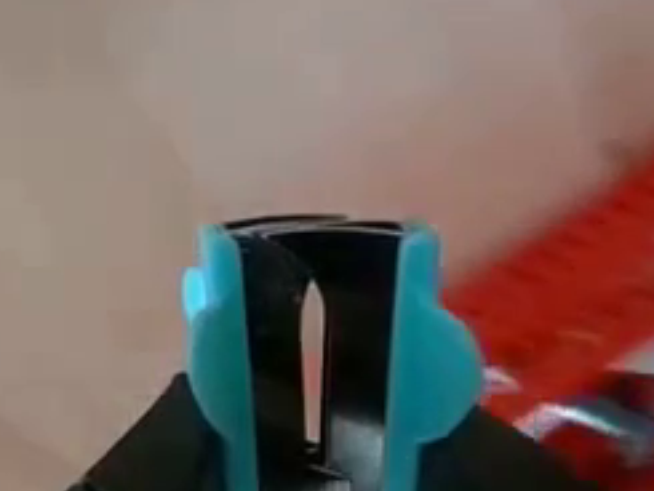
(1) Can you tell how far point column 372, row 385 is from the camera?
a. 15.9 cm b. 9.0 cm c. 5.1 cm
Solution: b. 9.0 cm
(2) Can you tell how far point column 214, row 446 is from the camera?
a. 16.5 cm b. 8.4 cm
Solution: b. 8.4 cm
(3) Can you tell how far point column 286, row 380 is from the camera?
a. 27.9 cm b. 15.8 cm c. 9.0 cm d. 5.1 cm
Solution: c. 9.0 cm
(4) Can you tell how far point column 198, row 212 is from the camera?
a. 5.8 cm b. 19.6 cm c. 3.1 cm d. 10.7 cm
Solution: b. 19.6 cm
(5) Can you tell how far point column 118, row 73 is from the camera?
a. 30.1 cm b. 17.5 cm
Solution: b. 17.5 cm
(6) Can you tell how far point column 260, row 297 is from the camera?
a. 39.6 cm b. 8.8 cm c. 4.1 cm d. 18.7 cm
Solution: b. 8.8 cm
